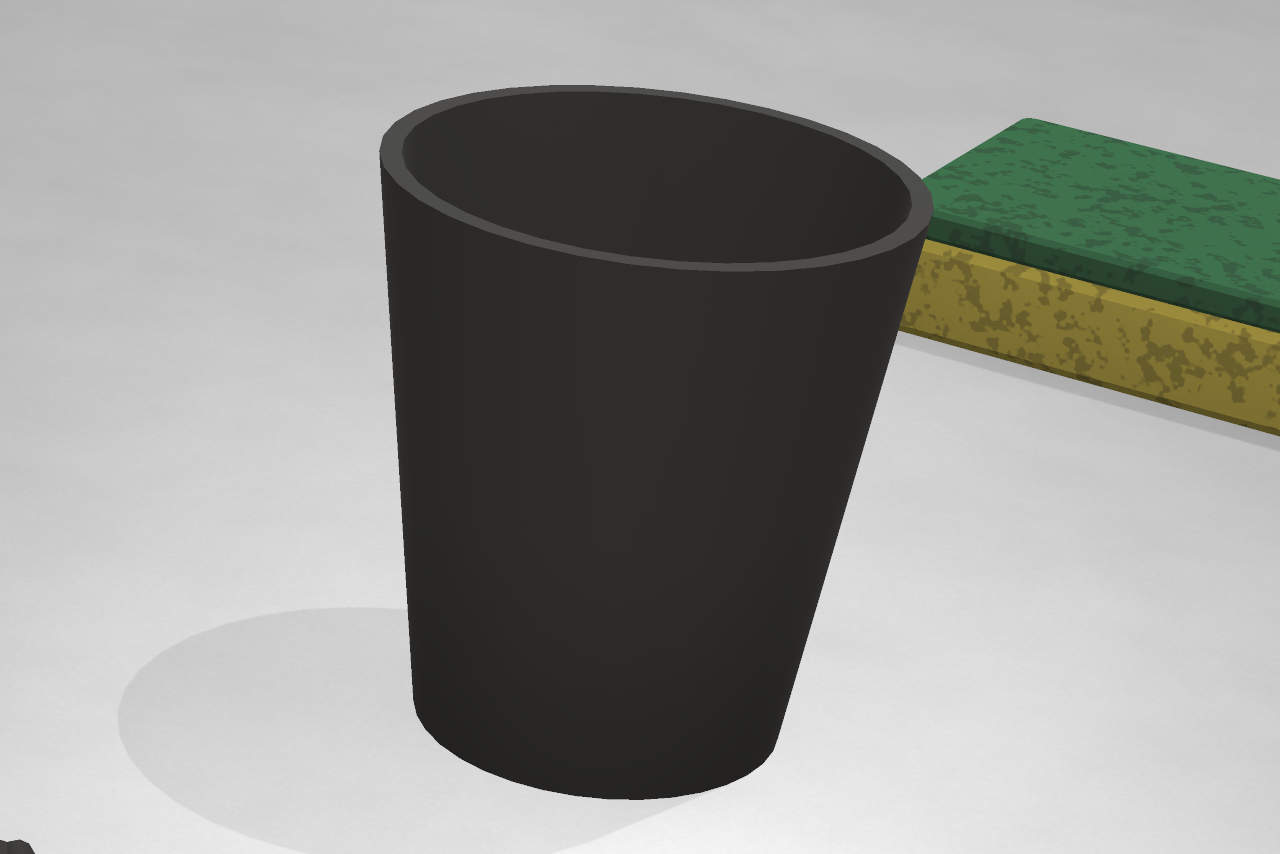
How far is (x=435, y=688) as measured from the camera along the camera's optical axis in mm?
520

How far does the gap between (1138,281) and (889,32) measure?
227mm

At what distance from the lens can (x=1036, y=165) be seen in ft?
2.349

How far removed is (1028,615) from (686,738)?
93 mm

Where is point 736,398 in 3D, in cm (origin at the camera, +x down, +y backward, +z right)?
(-0.4, -48.4, 1.3)

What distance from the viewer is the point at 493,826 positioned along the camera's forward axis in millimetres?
503

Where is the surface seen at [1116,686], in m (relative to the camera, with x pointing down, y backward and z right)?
(0.039, -0.564, 0.072)

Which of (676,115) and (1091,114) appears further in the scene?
(1091,114)

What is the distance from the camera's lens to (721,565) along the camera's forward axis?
1.633ft

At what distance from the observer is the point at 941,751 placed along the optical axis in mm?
538

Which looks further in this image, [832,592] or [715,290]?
[832,592]

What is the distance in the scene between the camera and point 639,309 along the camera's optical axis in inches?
18.70

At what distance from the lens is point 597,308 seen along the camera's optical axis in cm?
47.6

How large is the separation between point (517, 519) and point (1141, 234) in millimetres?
223

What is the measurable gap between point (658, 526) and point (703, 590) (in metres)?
0.013

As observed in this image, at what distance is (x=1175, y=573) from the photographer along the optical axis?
1.989 ft

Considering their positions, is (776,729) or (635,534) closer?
(635,534)
